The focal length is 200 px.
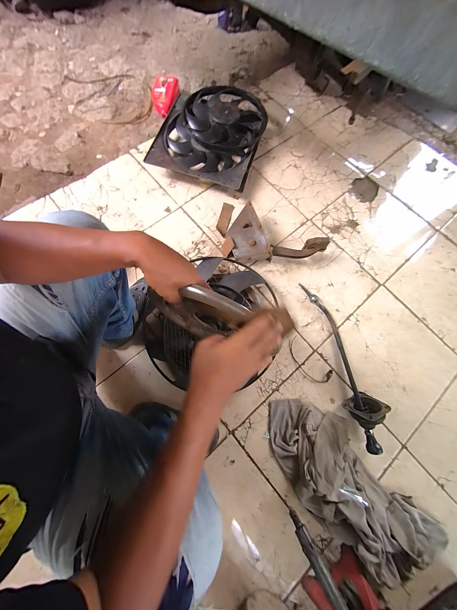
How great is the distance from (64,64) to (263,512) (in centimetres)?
205.1

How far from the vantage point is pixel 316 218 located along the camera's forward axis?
87.6cm

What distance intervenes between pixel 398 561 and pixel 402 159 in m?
1.46

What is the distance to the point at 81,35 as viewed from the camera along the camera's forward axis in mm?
1007

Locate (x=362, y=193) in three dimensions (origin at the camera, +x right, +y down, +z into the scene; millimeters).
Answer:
(606, -502, 910)

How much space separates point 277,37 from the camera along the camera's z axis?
3.397ft

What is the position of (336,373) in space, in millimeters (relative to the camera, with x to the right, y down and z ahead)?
(375, 238, 704)

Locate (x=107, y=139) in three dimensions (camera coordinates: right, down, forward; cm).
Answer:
(-54.8, -74.4, 89.7)

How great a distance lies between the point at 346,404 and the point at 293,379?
0.17m

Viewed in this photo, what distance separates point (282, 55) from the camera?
1.07 m

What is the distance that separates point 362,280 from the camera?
80.1 cm

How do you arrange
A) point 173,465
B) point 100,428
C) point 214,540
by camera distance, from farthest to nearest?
point 100,428, point 214,540, point 173,465

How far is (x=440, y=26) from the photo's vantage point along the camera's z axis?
1.012 feet

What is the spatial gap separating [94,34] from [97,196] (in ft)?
3.18

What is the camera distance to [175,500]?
0.21m

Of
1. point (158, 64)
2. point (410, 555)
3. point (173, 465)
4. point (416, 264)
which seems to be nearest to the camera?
point (173, 465)

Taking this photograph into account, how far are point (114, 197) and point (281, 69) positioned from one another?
1.11 metres

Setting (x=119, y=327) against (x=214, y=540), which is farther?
(x=119, y=327)

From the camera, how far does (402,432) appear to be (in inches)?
25.68

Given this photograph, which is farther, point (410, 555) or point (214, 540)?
point (410, 555)

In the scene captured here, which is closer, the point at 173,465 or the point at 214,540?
the point at 173,465

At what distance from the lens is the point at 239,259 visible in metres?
0.77

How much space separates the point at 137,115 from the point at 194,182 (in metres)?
0.48
